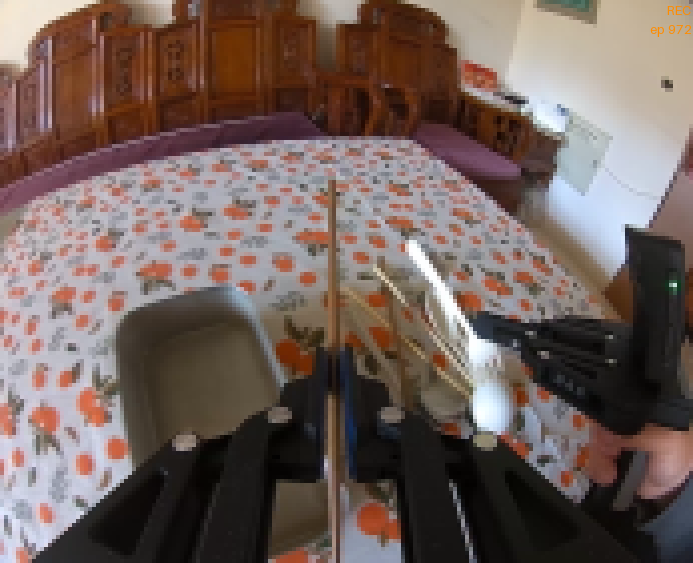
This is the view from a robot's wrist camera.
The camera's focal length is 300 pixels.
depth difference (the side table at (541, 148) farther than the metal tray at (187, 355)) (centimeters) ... 105.3
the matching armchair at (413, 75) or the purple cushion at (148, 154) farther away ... matching armchair
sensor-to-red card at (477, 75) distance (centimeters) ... 134.0
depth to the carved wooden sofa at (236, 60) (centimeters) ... 91.8
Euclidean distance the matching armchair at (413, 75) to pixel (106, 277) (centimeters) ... 154.2
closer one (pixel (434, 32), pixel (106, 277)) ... pixel (106, 277)
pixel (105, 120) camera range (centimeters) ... 78.8
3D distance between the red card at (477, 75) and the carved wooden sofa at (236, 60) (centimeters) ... 131.5
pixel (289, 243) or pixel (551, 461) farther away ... pixel (289, 243)
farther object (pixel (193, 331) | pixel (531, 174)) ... pixel (531, 174)
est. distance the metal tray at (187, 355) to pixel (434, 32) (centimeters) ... 174.0
